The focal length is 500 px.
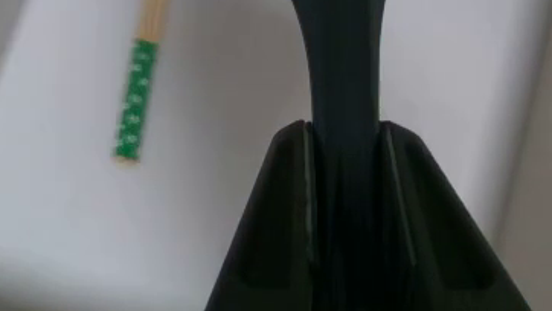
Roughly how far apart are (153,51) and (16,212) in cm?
13.0

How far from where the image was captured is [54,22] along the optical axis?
31.8 cm

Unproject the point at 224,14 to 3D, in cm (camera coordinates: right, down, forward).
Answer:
(-3.3, -9.3, 32.9)

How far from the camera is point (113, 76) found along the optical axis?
0.324 metres

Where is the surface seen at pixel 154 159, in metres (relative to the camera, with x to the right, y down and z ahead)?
(-0.077, 0.002, 0.326)

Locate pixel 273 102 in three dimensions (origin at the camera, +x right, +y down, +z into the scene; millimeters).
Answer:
(-1, -35, 331)

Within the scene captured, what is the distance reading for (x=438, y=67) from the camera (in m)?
0.316

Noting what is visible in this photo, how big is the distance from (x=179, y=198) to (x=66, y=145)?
7.7 centimetres

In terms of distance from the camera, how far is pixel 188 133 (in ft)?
1.078

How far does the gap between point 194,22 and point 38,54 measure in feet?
0.319

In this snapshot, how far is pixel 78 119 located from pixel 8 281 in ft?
0.347

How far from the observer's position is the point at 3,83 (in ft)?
1.019

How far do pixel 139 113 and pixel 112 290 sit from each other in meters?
0.112

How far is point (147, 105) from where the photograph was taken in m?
0.325

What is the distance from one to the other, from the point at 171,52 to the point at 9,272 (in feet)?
0.547

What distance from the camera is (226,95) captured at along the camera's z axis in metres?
0.331

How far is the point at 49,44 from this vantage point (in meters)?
0.317

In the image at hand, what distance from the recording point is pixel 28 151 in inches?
12.38
